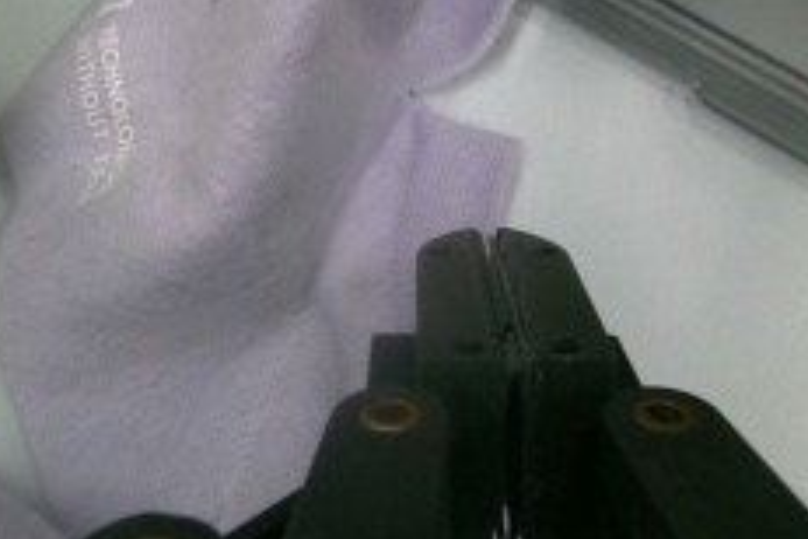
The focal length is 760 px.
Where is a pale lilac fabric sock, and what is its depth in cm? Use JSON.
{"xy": [239, 173], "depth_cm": 10.8}
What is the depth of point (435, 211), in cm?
11.9
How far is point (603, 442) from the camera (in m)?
0.07
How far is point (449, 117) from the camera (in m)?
0.14
